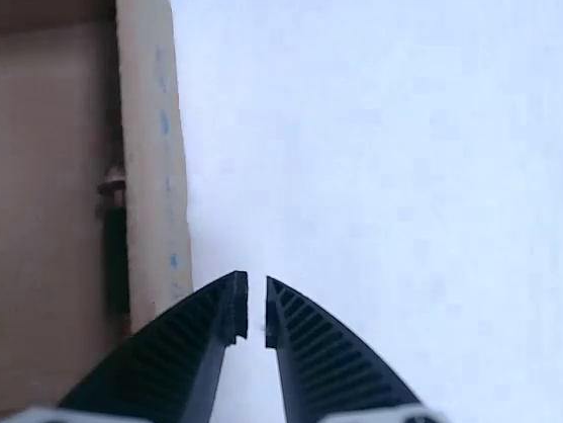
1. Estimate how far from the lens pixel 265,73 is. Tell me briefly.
Close to 212 millimetres.
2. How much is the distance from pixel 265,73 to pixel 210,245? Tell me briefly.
I'd say 83 millimetres.
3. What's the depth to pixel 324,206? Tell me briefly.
200 millimetres or so.
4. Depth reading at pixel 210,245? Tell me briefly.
Close to 199 millimetres.
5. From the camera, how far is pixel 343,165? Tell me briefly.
203 millimetres.
